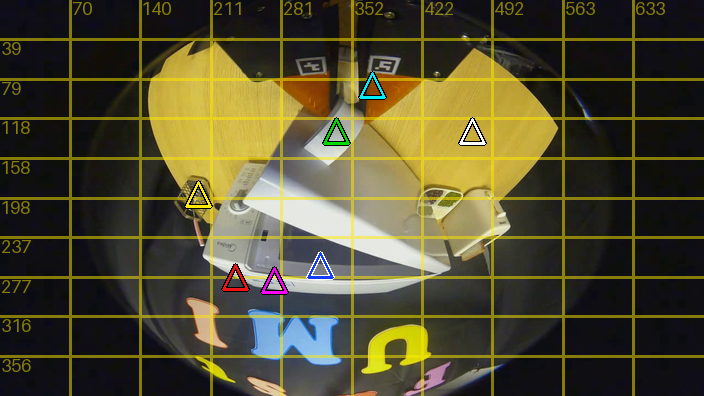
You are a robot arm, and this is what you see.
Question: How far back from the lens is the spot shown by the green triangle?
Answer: 4.1 inches

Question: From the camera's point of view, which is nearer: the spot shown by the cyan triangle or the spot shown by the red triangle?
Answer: the spot shown by the cyan triangle

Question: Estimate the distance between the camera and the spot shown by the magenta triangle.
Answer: 9.3 inches

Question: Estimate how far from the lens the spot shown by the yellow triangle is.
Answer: 13.8 inches

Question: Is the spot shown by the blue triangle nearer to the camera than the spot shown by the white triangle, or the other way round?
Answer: the spot shown by the blue triangle

